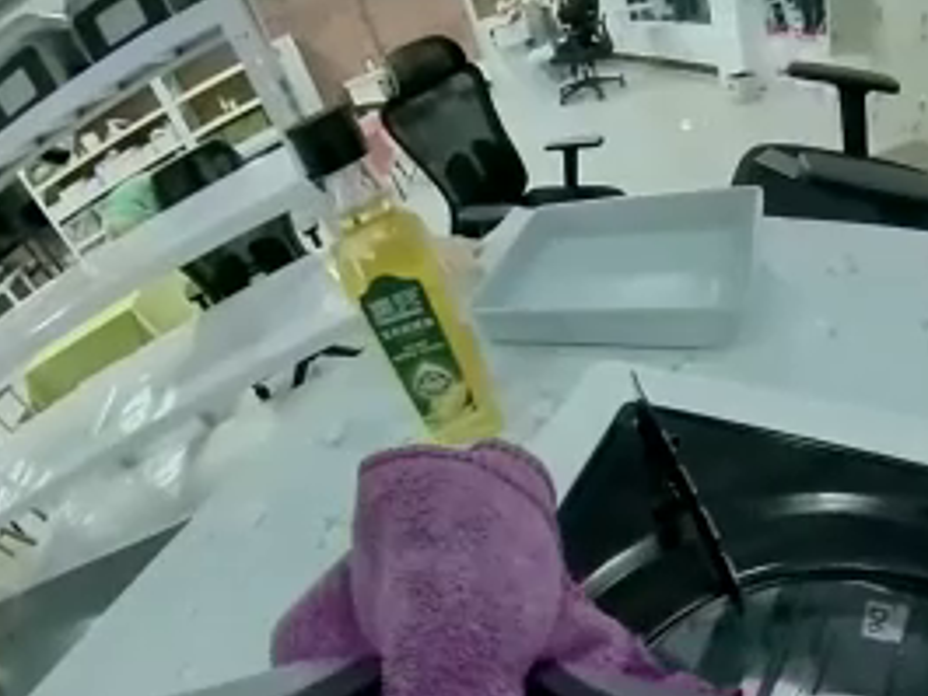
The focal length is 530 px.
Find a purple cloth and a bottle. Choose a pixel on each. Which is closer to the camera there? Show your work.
Purple cloth: at (453, 585), depth ~ 9.6 cm
Bottle: at (390, 274), depth ~ 25.6 cm
Comparison: 9.6 < 25.6
Closer: purple cloth
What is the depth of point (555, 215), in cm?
46.2
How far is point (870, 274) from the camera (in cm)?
30.8
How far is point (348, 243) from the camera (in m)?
0.254
